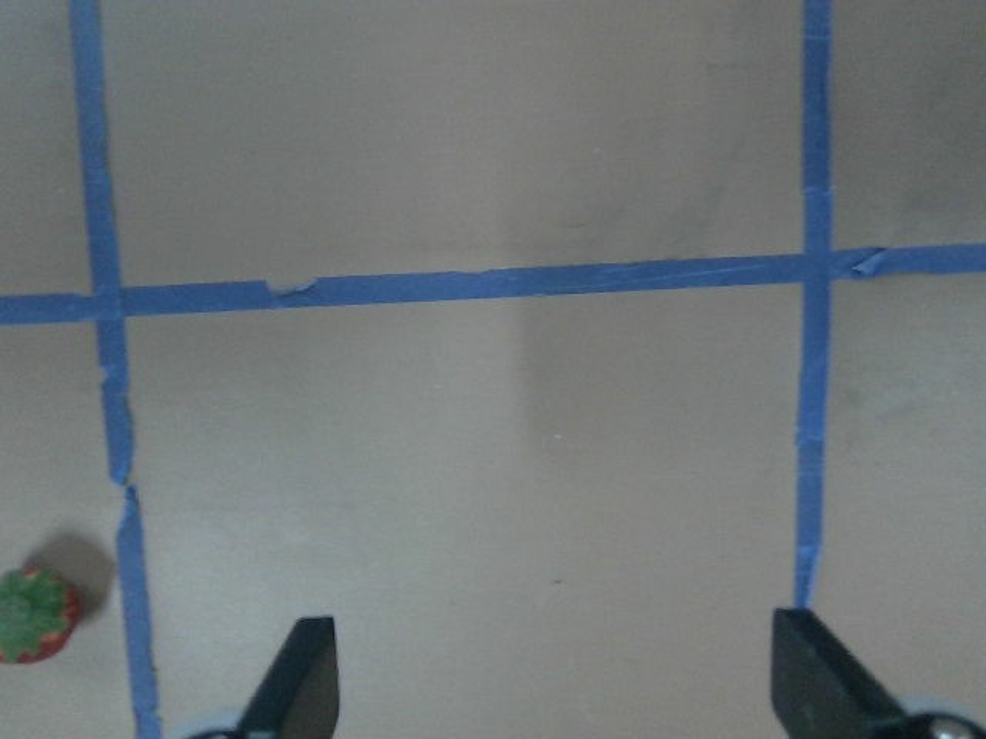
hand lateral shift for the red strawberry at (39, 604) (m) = 0.16 left
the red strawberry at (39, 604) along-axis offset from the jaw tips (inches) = 3
